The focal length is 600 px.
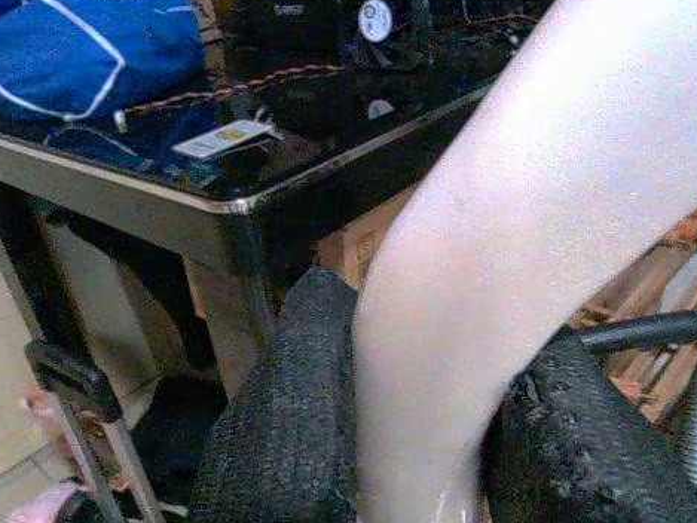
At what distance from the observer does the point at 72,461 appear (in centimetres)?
110.7

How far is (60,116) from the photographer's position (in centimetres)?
66.9

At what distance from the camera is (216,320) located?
52.5 cm

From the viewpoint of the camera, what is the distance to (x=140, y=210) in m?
0.520

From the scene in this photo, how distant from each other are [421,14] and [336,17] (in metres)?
0.163

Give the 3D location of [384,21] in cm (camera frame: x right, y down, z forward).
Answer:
(4.1, -27.5, 67.9)

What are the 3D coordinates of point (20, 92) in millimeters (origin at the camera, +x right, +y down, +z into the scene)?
(-362, -186, 659)

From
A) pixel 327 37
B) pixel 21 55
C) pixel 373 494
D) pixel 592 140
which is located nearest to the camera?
pixel 592 140

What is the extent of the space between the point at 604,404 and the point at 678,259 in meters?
0.729

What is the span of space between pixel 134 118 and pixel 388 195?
0.980 ft

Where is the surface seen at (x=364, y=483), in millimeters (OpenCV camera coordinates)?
(2, 29, 78)

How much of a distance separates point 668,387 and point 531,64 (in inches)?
22.41

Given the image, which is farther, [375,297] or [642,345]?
[642,345]

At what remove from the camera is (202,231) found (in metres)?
0.463

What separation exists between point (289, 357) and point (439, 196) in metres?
0.024

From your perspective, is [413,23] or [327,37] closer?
[413,23]

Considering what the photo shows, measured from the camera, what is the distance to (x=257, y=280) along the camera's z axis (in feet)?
1.545

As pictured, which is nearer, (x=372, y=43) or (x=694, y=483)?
(x=694, y=483)

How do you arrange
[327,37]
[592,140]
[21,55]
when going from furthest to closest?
1. [327,37]
2. [21,55]
3. [592,140]

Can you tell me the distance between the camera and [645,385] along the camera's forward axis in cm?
53.5

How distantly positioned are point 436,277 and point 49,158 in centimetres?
63.3

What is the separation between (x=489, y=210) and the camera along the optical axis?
0.201 ft

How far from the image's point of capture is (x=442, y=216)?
0.210 feet
